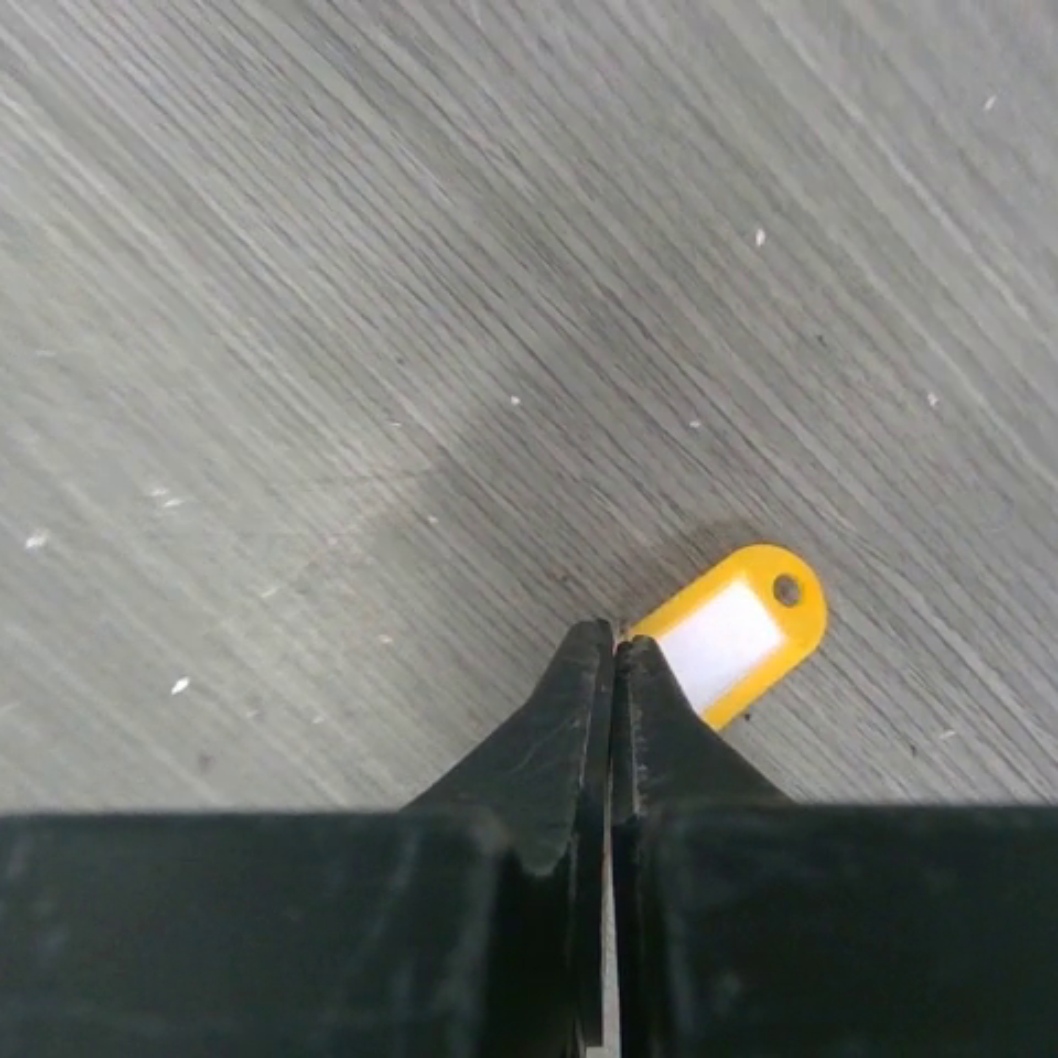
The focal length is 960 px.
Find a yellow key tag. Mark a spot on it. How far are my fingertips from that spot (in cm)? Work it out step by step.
Where the fingertips would meet: pixel (612, 656), depth: about 14.9 cm
Yellow key tag: pixel (737, 627), depth: about 17.3 cm
Ahead = object depth - fingertip depth = 17.3 - 14.9 = 2.4 cm
Right of the fingertips: about 2.2 cm
Down from the fingertips: about -0.2 cm
Straight-line distance = sqrt(ahead^2 + right^2 + down^2) = sqrt(2.4^2 + 2.2^2 + (-0.2)^2) = 3.3 cm
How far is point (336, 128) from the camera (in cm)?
16.0
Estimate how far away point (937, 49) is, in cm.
17.2
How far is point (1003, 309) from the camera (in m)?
0.18
